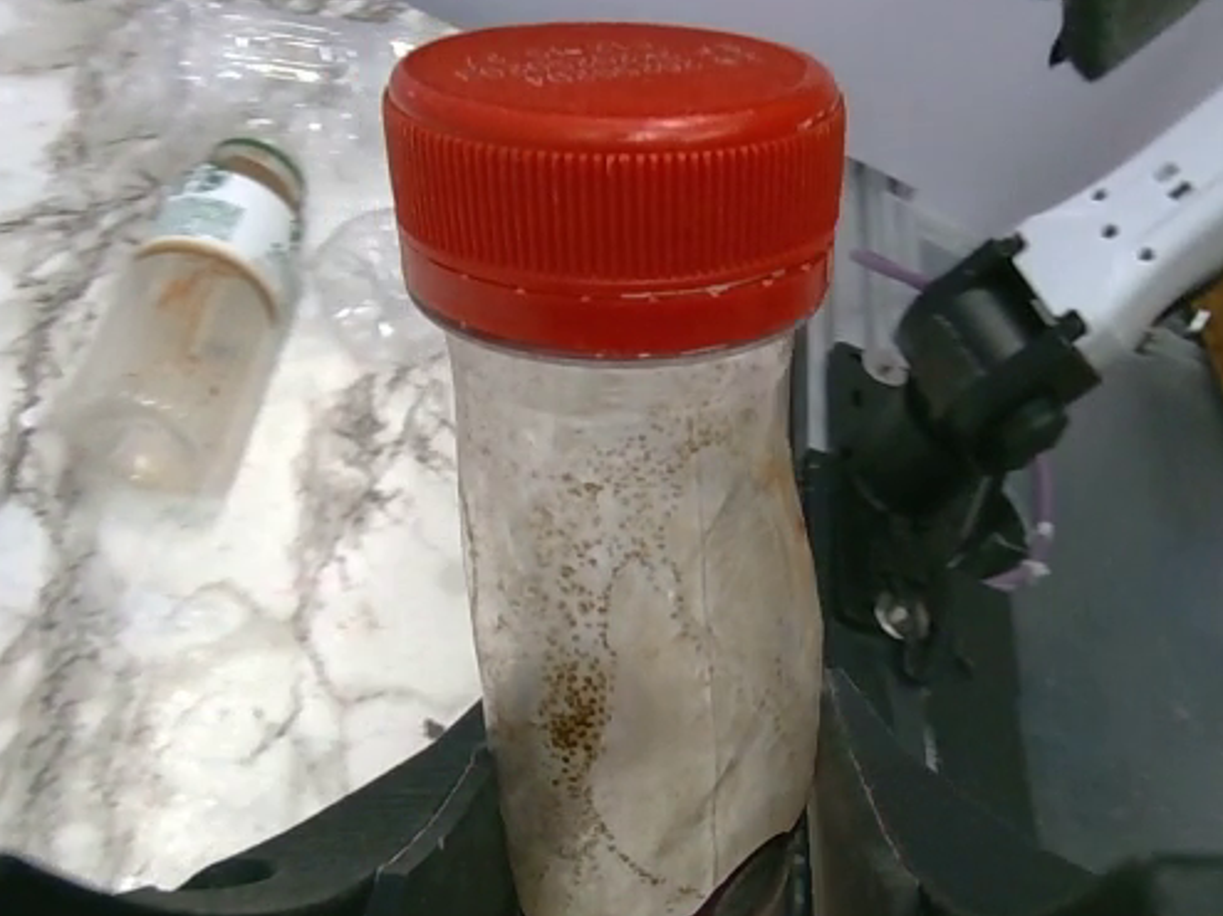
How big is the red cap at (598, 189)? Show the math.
Real size ≈ 3.7 cm
Edge pixels: (392, 189), (840, 189)
Size in the image = 840 - 392 = 448 px
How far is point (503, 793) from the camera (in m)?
0.108
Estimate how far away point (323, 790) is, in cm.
33.2
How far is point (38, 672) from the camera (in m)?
0.311
